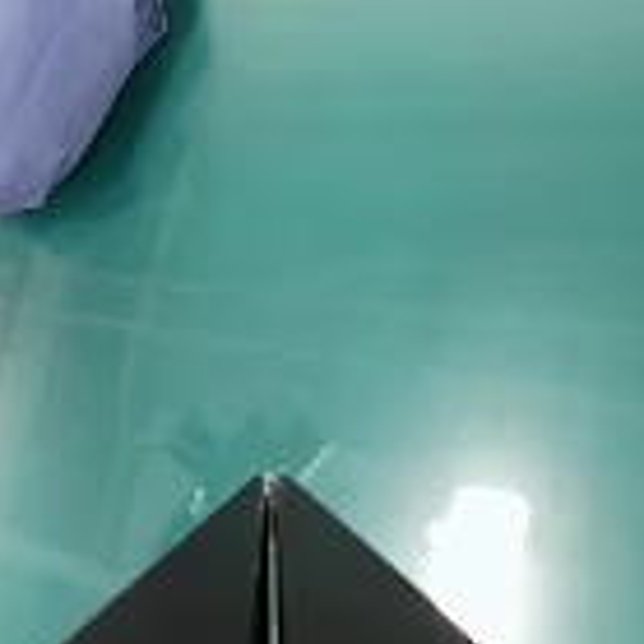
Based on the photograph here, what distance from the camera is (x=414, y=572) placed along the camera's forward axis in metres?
0.434

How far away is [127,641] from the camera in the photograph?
0.107 meters

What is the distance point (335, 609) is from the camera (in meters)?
0.123

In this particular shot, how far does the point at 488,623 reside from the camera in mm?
416

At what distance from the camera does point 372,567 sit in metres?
0.135
